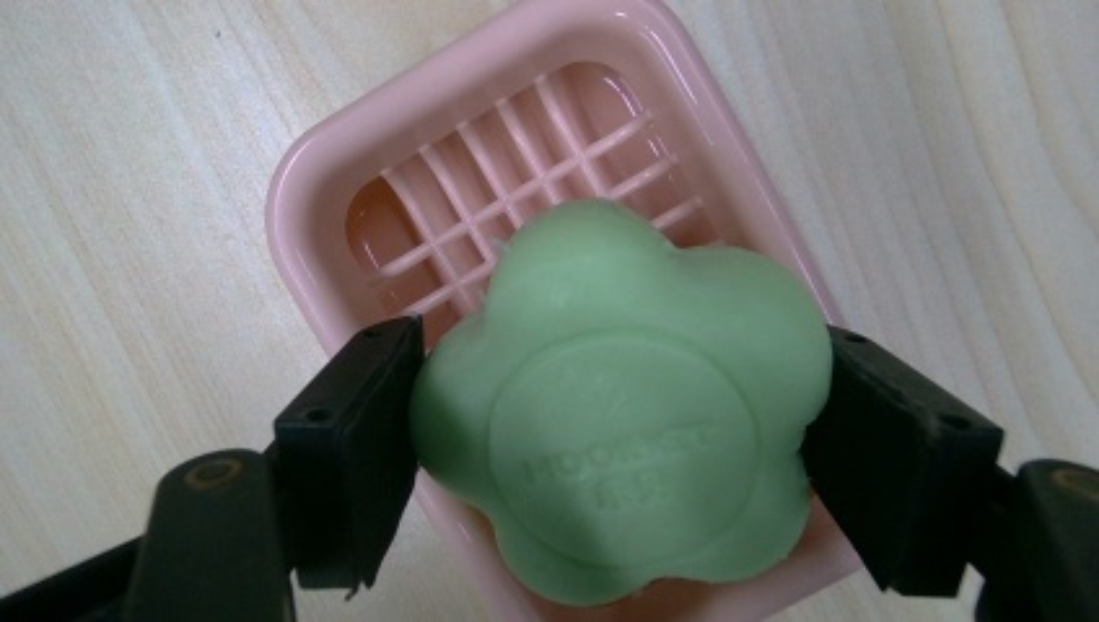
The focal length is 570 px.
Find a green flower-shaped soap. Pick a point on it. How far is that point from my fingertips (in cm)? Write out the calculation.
Where the fingertips would meet: at (593, 343), depth ≈ 11.2 cm
Green flower-shaped soap: at (623, 400), depth ≈ 6.8 cm
Forward = object depth - fingertip depth = 6.8 - 11.2 = -4.4 cm
Right of the fingertips ≈ 0.0 cm
Down from the fingertips ≈ 0.4 cm
Distance = √(forward² + right² + down²) = √((-4.4)² + 0.0² + 0.4²) = 4.4 cm
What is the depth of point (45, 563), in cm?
14.3
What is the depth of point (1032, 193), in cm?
12.8
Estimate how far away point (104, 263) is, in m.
0.135
